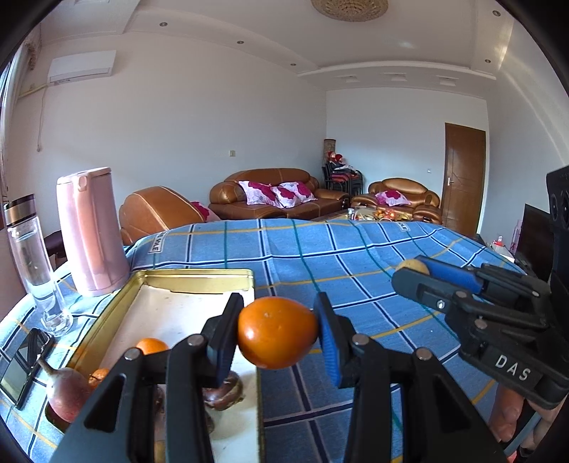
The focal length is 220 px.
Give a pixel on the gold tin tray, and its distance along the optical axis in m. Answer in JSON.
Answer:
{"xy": [199, 276], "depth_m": 0.314}

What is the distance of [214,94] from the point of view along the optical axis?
7.532 feet

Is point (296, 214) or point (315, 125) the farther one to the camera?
point (315, 125)

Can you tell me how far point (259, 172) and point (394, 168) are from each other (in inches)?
104.27

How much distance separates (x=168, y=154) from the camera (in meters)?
2.134

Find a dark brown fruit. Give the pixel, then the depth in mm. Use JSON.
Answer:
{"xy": [224, 394], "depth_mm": 143}

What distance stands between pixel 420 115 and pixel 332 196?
2.515m

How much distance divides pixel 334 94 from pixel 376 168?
1918 millimetres

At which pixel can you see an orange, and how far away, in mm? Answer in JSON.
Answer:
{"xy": [277, 333], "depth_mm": 84}

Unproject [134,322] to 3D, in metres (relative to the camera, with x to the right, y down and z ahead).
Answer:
(-0.199, 0.110, 0.240)

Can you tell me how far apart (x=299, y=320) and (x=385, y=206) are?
3314 millimetres

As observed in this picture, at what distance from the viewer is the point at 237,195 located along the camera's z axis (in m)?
2.542

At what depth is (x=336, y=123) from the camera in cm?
407.8

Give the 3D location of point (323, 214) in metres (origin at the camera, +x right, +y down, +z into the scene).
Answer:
(0.634, -0.396, 2.959)

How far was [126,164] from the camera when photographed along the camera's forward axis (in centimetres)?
179.5

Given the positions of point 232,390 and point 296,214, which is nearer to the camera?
point 232,390

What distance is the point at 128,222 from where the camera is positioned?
1.465 m

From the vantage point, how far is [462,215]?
9.828 feet

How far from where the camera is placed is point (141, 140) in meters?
1.827

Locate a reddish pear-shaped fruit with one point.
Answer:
(66, 390)
